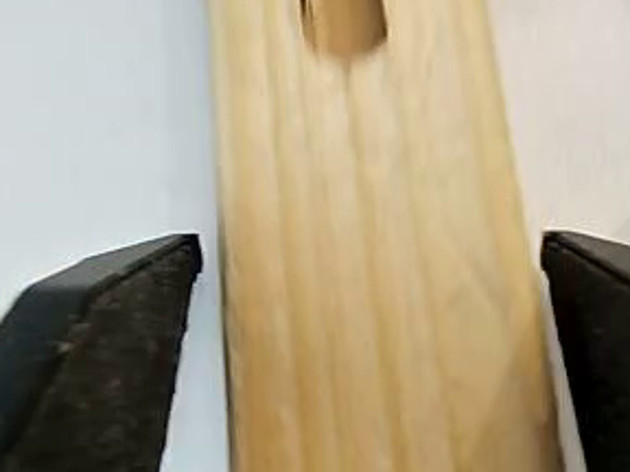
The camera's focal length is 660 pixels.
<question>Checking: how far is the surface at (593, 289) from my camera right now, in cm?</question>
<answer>8.1 centimeters.</answer>
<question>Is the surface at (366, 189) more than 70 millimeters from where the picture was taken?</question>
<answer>Yes.</answer>
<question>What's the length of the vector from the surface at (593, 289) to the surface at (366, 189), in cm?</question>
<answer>3.1 centimeters.</answer>
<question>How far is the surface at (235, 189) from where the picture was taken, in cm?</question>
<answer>9.2 centimeters.</answer>
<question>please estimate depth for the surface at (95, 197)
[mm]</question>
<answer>111 millimeters.</answer>
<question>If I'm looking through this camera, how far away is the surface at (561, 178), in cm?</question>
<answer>10.8 centimeters.</answer>
